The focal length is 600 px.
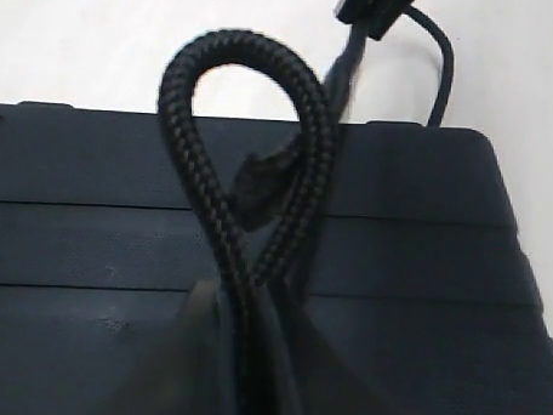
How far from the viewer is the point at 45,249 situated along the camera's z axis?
236mm

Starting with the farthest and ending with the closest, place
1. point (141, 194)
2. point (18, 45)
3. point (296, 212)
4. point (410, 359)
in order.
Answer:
point (18, 45)
point (141, 194)
point (410, 359)
point (296, 212)

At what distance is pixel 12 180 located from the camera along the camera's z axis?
9.89 inches

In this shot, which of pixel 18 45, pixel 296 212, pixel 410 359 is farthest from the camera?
pixel 18 45

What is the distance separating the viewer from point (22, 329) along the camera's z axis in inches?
8.45

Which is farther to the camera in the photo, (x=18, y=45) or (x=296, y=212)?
(x=18, y=45)

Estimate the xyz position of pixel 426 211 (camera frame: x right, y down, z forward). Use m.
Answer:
(0.065, 0.002, 0.262)

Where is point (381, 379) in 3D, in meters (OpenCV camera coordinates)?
(0.037, 0.061, 0.216)

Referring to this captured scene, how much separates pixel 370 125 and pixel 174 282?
12.5cm

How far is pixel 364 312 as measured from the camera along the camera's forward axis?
0.755ft

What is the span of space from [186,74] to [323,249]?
0.439 ft

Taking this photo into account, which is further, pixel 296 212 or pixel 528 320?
pixel 528 320

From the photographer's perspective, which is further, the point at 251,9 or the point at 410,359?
the point at 251,9

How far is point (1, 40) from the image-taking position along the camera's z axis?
0.391 metres

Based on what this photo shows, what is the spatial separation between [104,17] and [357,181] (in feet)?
0.812

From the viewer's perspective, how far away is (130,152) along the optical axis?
0.877ft

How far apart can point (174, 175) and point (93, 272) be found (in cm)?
5.6

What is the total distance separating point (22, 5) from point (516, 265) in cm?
36.2

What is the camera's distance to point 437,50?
432 millimetres

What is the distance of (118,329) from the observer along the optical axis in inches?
8.66

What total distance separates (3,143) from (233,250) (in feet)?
0.600

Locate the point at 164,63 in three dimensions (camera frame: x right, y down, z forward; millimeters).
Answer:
(-75, -96, 394)

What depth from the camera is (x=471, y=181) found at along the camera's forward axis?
0.275 meters
